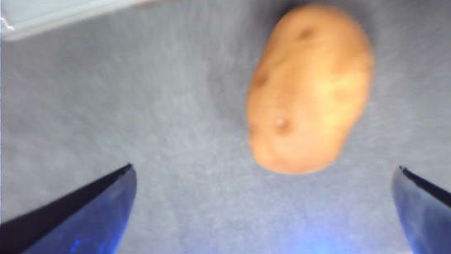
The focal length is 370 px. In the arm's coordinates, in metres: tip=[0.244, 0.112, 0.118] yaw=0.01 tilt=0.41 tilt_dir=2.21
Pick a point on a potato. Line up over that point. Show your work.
Potato: at (311, 88)
Where the gripper would land: (299, 146)
Error right in the picture ≈ 0.005 m
Error up in the picture ≈ 0.031 m
Picture right, in the arm's axes = (cos(yaw), sin(yaw)) = (cos(0.01), sin(0.01)) = (1.000, 0.010)
Picture up, in the arm's axes = (-sin(yaw), cos(yaw)) = (-0.010, 1.000)
Move = error right × picture right + error up × picture up = 0.005 × (1.000, 0.010) + 0.031 × (-0.010, 1.000) = (0.005, 0.031) m
Goal = tip + move = (0.244, 0.112) + (0.005, 0.031) = (0.249, 0.143) m
Distance to move = √(0.005² + 0.031²) = 0.031 m
Lined up before the move (within 0.02 m)? 0.031 ≥ 0.02, so no
